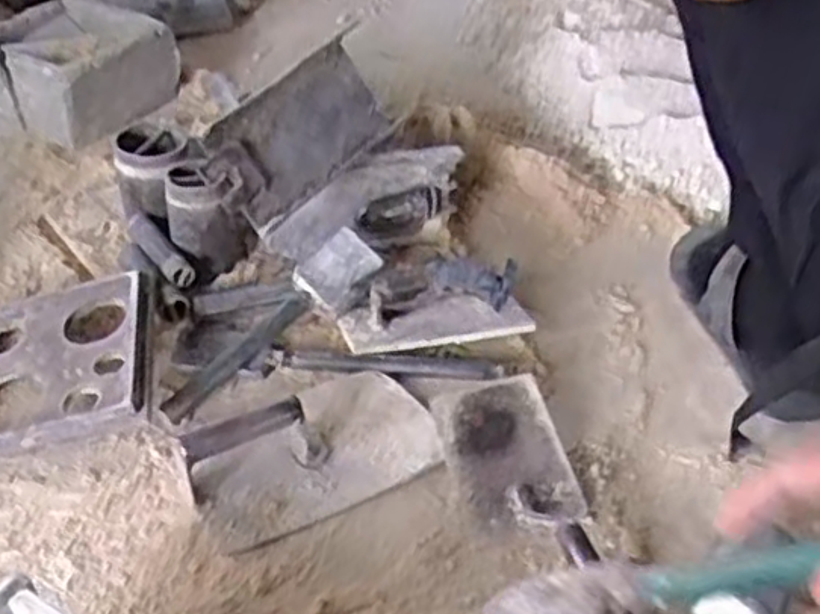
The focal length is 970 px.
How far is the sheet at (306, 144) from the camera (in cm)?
92.2
